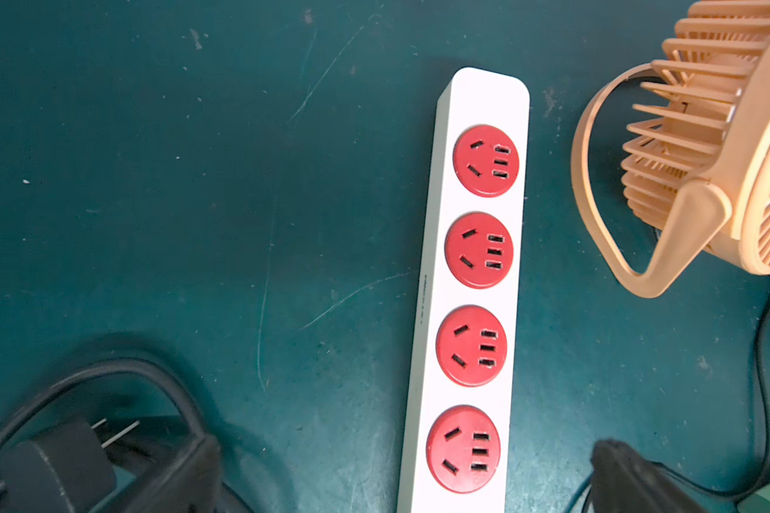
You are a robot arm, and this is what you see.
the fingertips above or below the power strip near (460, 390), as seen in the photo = below
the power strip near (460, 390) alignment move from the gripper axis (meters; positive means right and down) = [0.026, 0.056]
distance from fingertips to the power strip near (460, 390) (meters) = 0.095
